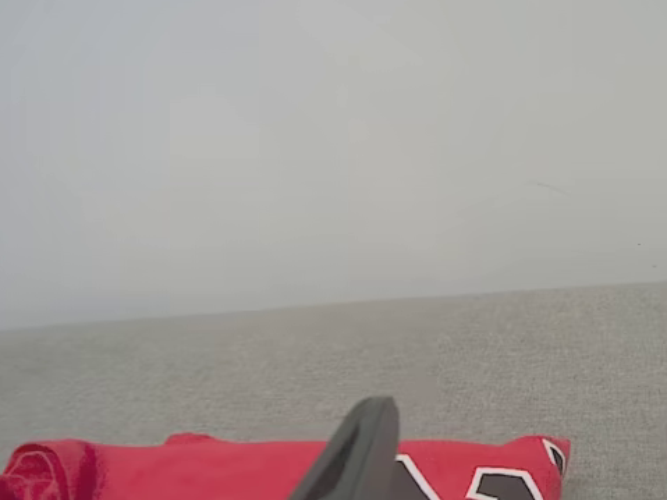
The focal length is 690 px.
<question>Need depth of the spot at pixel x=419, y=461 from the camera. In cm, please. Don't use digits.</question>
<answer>twenty-four centimetres</answer>
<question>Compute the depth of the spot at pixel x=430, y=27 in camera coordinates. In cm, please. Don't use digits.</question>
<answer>fifty-nine centimetres</answer>
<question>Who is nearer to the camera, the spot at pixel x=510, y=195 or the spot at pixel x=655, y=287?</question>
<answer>the spot at pixel x=655, y=287</answer>
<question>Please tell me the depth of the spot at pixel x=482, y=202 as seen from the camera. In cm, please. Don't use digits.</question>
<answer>sixty-three centimetres</answer>
